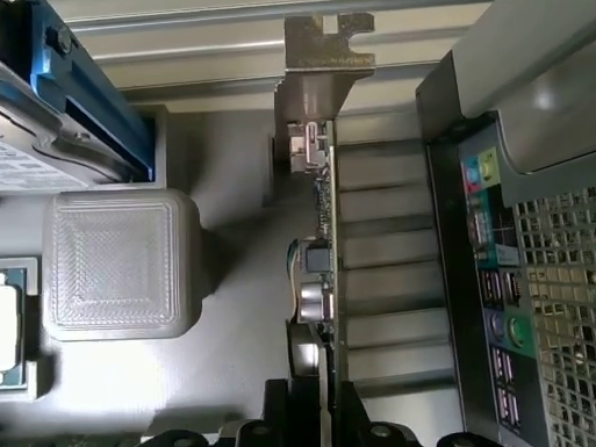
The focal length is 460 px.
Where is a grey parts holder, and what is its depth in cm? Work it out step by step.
Pixel: (123, 266)
Opposite edges: (44, 265), (200, 261)
Apparent size = sqrt((200 - 44)^2 + (265 - 261)^2) = 156 px
True size ≈ 3.0 cm
Depth = focal length * true size / apparent size = 460 * 3.0 / 156 = 8.8 cm
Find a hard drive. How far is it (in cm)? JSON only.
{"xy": [12, 110], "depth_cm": 10.8}
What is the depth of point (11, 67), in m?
0.095
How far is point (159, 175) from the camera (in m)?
0.191
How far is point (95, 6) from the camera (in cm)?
24.5
